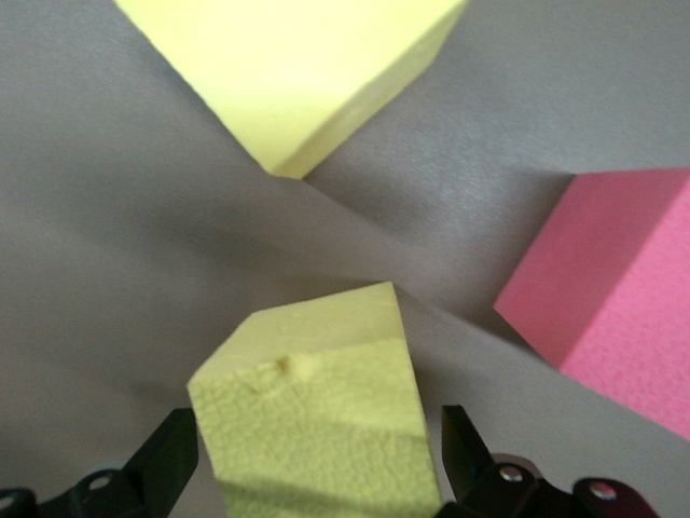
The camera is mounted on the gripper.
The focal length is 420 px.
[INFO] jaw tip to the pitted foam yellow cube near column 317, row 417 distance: 6.3 cm
